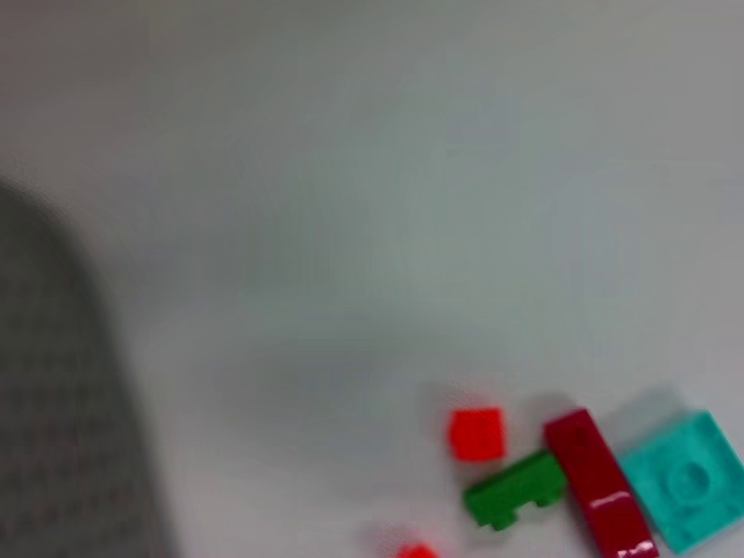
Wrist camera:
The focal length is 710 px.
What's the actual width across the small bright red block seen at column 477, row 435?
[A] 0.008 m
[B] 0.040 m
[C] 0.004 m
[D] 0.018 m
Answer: [D] 0.018 m
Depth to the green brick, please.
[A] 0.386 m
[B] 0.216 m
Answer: [B] 0.216 m
